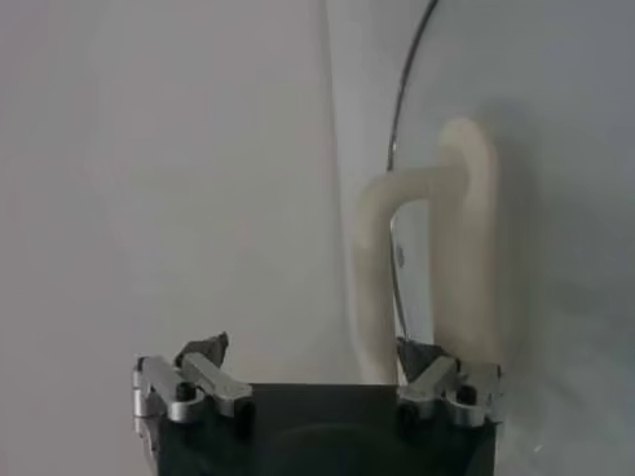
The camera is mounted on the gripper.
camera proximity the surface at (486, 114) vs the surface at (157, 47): the surface at (486, 114)
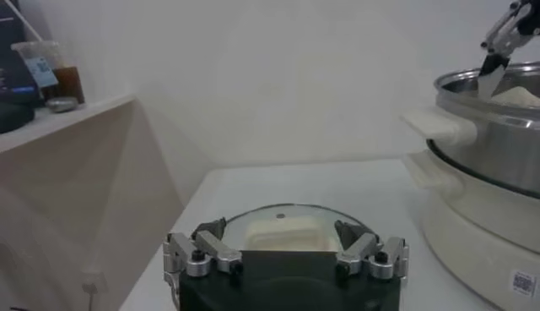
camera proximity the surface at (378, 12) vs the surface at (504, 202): the surface at (504, 202)
